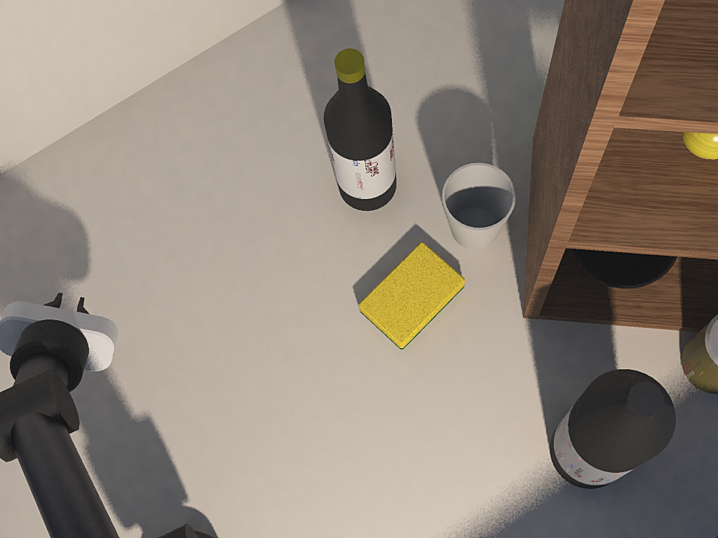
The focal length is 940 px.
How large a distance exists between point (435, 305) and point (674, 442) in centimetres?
32.0

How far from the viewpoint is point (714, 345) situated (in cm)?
102.0

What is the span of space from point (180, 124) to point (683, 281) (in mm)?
682

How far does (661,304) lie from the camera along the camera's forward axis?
3.718 ft

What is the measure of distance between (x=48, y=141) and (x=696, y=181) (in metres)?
0.831

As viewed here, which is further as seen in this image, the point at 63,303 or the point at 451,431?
the point at 63,303

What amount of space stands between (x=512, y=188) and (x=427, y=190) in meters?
0.148

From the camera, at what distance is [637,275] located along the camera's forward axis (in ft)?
3.725

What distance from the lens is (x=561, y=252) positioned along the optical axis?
92.9 cm

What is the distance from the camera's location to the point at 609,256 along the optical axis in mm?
1153

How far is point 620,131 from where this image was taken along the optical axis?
36.82 inches

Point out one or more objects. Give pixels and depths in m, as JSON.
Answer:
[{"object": "cup", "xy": [477, 204], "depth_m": 1.197}, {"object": "bottle", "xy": [360, 136], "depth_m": 1.032}]

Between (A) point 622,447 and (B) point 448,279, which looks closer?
(A) point 622,447

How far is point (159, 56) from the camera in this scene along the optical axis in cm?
126.4

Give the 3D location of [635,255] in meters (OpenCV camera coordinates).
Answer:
(0.337, -0.017, 1.151)

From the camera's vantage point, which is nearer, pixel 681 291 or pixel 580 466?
pixel 580 466

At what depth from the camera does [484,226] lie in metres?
1.195

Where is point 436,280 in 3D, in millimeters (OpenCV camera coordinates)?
(95, 14, 1153)
